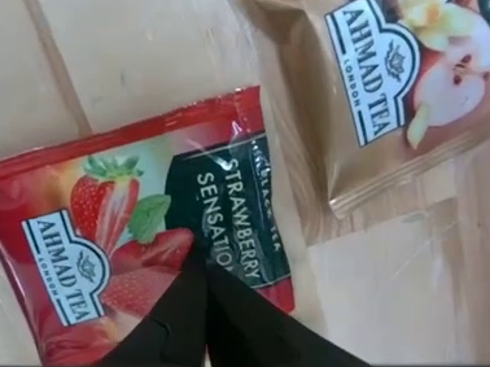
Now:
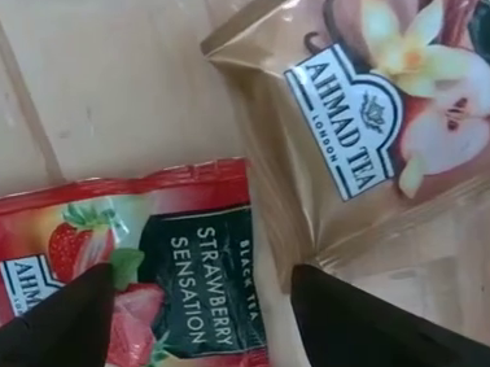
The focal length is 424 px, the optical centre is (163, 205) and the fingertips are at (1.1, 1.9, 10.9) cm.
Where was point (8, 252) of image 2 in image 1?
[30, 210]
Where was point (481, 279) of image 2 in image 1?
[477, 216]
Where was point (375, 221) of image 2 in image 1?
[387, 166]
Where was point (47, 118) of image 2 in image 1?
[79, 83]
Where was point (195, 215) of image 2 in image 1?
[216, 149]
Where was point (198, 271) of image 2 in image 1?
[225, 206]
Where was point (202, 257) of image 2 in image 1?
[228, 190]
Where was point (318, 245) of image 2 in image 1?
[332, 191]
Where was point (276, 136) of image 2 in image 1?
[307, 79]
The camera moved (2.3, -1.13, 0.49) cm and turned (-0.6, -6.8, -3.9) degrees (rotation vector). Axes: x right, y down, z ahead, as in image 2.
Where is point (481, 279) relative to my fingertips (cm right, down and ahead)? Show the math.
Match in image 1: (477, 216)
Lens distortion: small
Corrected for the turn = (477, 216) rotated by (0.6, 6.8, 3.9) degrees = (561, 238)
Disparity in x = 561 - 481 = 80 px
Pixels from centre = 561 - 163 = 398 px
Depth = (focal length × move right - pixels from centre × move ahead) / disparity = (424 × 2.3 - 398 × 0.49) / 80 = (975.2 - 195.02) / 80 = 780.18 / 80 = 9.8 cm
Right of the camera = (x - centre x) × depth / focal length = (481 - 163) × 9.8 / 424 = 7.4 cm
Down from the camera = (y - centre y) × depth / focal length = (279 - 205) × 9.8 / 424 = 1.7 cm
From the fingertips = (right, down, depth) - fingertips = (7.4, 1.7, 9.8) - (1.1, 1.9, 10.9) = (6.3, -0.2, -1.1) cm
Between the fingers? no
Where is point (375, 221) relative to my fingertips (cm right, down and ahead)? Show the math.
Match in image 1: (387, 166)
Lens distortion: small
Corrected for the turn = (387, 166) rotated by (0.6, 6.8, 3.9) degrees = (459, 177)
Disparity in x = 459 - 375 = 84 px
Pixels from centre = 459 - 163 = 296 px
Depth = (focal length × move right - pixels from centre × move ahead) / disparity = (424 × 2.3 - 296 × 0.49) / 84 = (975.2 - 145.04) / 84 = 830.16 / 84 = 9.9 cm
Right of the camera = (x - centre x) × depth / focal length = (375 - 163) × 9.9 / 424 = 5.0 cm
Down from the camera = (y - centre y) × depth / focal length = (221 - 205) × 9.9 / 424 = 0.4 cm
From the fingertips = (right, down, depth) - fingertips = (5.0, 0.4, 9.9) - (1.1, 1.9, 10.9) = (3.9, -1.5, -1.0) cm
Between the fingers? maybe
